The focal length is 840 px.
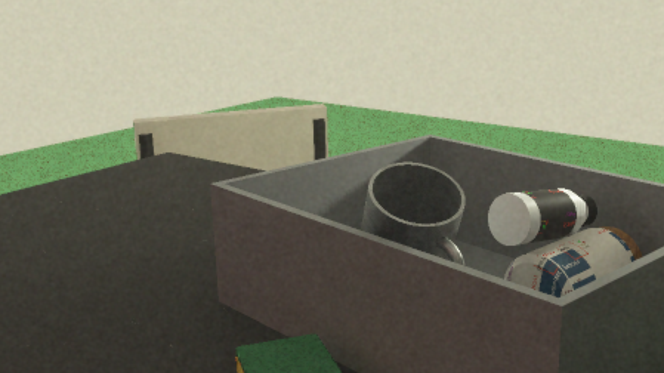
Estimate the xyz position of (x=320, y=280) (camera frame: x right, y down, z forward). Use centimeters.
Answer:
(-0.9, 7.8, 70.5)

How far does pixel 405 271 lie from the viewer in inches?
24.41

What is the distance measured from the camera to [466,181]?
0.95 m

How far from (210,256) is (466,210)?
0.965 feet

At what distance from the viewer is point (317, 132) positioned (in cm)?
192.8

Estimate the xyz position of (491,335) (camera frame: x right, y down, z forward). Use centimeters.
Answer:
(10.9, 10.1, 56.5)

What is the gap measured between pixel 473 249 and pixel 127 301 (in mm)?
376

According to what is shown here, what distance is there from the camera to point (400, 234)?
65.0 centimetres

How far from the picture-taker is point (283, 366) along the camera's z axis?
25.59 inches

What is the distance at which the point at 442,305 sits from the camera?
59.6cm

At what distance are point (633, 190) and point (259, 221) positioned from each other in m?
0.35

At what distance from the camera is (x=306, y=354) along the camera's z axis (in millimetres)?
667

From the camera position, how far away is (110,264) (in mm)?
953

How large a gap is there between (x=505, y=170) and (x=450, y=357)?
13.72 inches

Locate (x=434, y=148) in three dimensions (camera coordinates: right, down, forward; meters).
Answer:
(0.119, -0.044, 0.980)

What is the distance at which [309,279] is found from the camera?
2.350 feet
